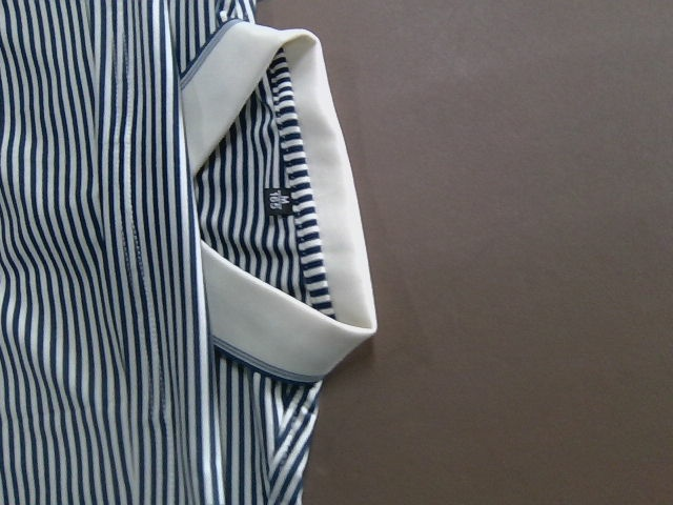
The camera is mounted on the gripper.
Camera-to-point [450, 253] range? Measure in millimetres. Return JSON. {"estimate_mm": 236}
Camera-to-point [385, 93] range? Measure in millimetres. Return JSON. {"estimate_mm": 252}
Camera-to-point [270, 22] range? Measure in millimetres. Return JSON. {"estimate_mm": 266}
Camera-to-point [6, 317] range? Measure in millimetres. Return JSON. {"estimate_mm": 259}
